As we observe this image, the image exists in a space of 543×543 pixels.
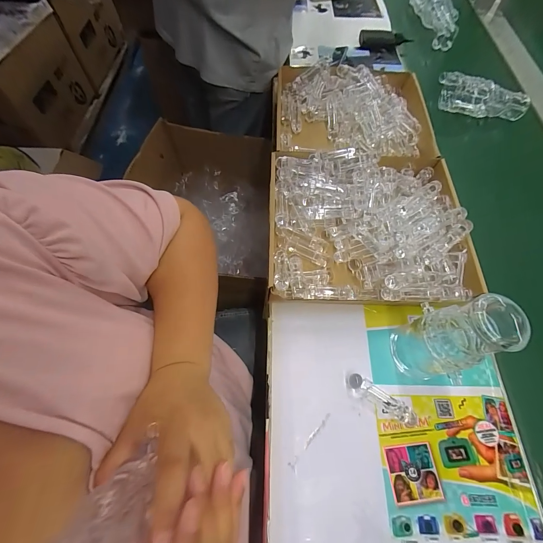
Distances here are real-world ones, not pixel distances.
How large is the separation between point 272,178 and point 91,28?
6.198ft

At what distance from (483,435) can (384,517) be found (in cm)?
16.9

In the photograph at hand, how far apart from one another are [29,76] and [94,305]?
1.72 m

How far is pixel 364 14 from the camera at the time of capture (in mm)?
859

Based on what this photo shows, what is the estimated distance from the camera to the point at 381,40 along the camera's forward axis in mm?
780

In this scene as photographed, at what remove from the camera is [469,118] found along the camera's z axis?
66.7cm

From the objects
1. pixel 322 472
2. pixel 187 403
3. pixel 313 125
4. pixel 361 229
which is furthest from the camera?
pixel 313 125

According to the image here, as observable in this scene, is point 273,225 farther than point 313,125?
No

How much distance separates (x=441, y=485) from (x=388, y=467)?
6.6cm

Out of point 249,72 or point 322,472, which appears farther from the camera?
point 249,72

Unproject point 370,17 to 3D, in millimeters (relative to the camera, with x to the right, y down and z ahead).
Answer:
(298, -768, 851)

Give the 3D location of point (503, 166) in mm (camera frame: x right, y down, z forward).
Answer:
(558, -252, 679)

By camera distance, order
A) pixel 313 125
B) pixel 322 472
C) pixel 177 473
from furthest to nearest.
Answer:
pixel 313 125
pixel 322 472
pixel 177 473

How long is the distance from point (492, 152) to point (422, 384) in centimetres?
61.6

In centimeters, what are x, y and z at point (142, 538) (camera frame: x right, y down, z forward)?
(-7.3, 15.2, 16.1)

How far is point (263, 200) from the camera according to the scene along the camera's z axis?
96.3 cm

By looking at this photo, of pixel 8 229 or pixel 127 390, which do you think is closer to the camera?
pixel 8 229

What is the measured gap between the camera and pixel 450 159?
2.294 feet

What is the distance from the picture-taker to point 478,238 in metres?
0.75

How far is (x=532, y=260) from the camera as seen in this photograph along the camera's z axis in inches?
28.04

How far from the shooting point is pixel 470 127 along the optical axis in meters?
0.68

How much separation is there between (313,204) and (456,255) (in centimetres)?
23.7

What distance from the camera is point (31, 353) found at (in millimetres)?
191
